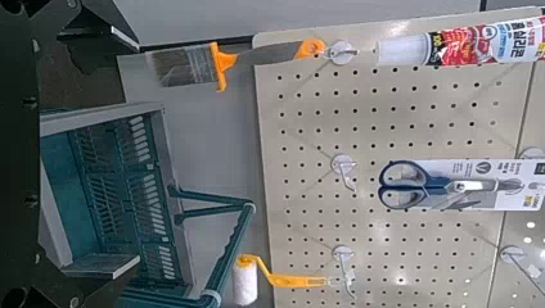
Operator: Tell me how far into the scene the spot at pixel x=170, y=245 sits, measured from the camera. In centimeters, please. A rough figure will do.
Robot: 43
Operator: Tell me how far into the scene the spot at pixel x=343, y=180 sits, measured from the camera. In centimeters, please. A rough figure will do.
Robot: 47
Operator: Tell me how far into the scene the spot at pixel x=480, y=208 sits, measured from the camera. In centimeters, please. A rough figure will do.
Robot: 37
